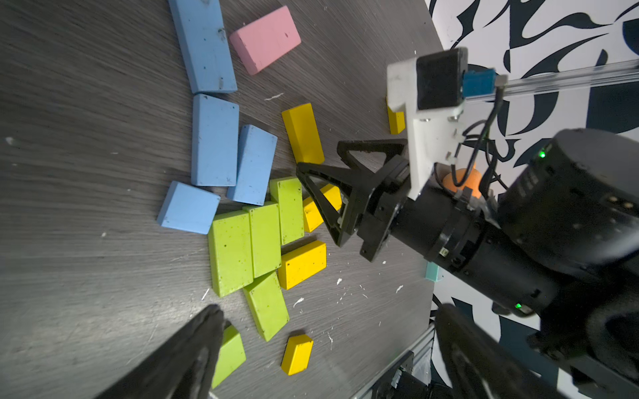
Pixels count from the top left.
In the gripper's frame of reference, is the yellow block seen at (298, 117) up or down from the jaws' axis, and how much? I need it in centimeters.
Shift 5.0 cm up.
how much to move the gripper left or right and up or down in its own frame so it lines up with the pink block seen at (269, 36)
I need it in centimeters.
Move the gripper 4.7 cm left and 11.3 cm up.
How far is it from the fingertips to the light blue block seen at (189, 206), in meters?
I estimate 0.120 m.
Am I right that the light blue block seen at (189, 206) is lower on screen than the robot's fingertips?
No.
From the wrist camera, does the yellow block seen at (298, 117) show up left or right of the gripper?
Should be left.
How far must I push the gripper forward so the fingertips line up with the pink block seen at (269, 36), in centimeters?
That'd be 16.2 cm.
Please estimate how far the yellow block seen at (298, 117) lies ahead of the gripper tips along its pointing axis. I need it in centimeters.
Around 16.6 cm forward.
